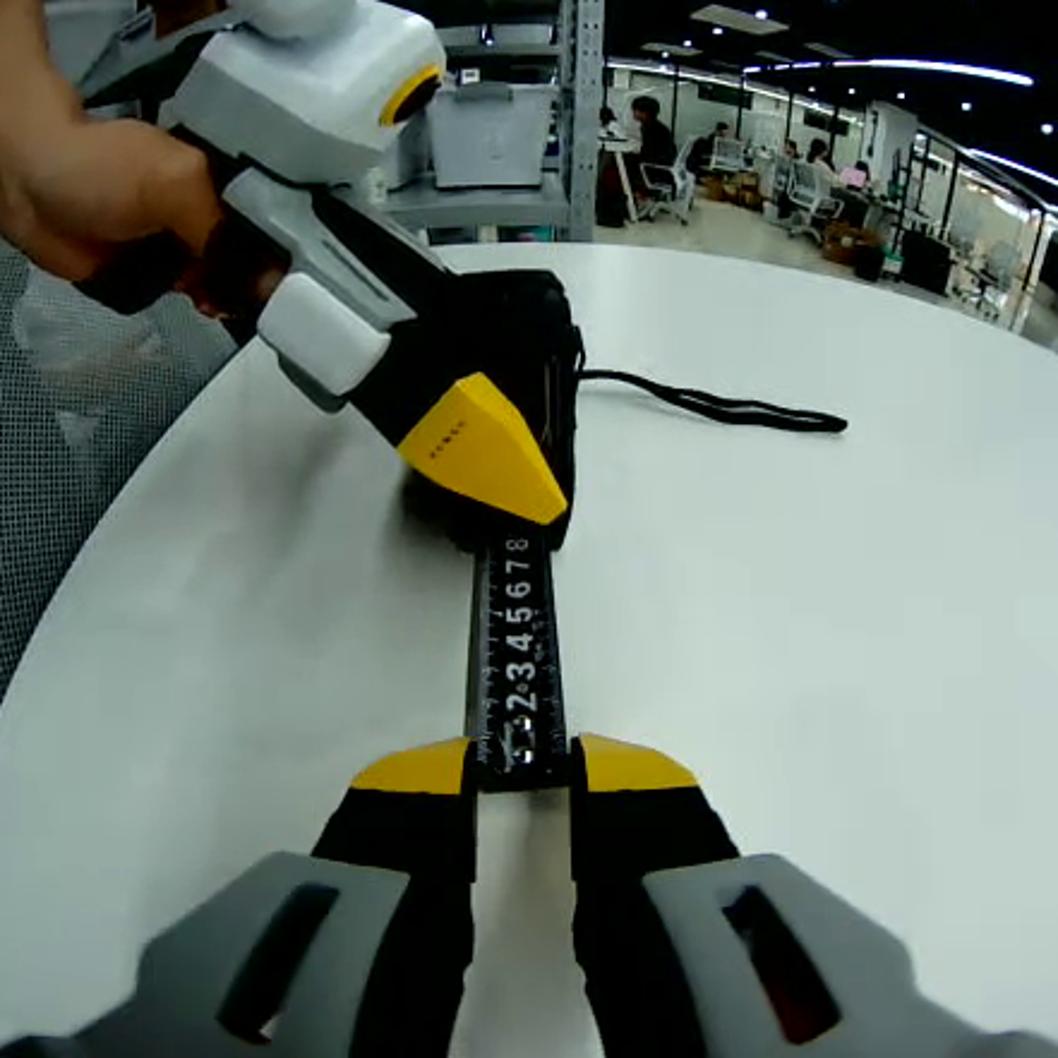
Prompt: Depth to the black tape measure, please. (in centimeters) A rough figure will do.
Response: Approximately 12 cm

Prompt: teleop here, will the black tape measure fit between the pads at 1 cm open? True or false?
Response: False

